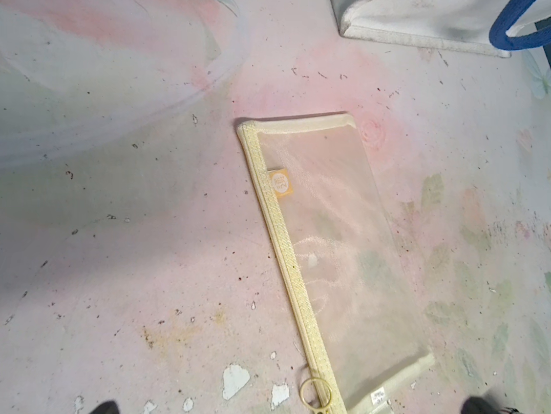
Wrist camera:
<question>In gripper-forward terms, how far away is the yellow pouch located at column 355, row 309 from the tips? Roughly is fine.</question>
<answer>0.16 metres</answer>
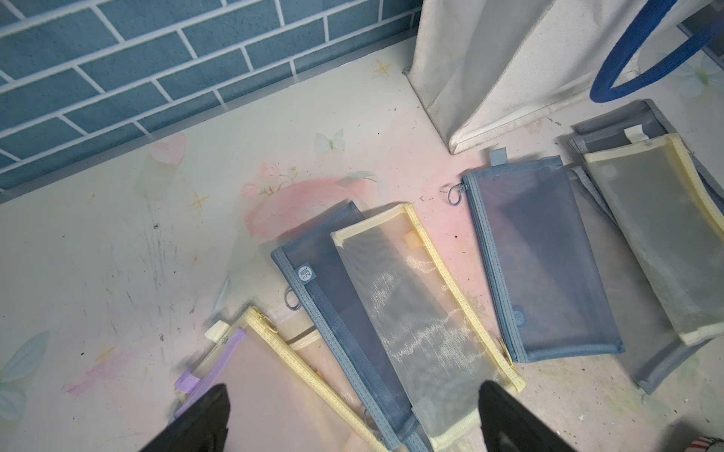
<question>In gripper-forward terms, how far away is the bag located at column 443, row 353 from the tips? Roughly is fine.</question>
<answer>0.13 metres</answer>
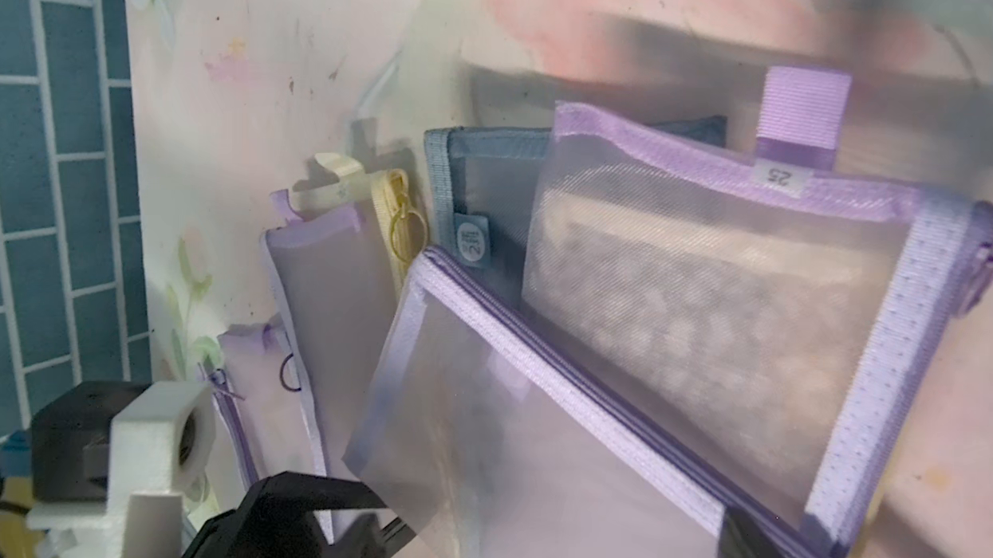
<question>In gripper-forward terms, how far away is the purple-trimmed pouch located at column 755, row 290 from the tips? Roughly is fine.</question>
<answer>0.07 metres</answer>
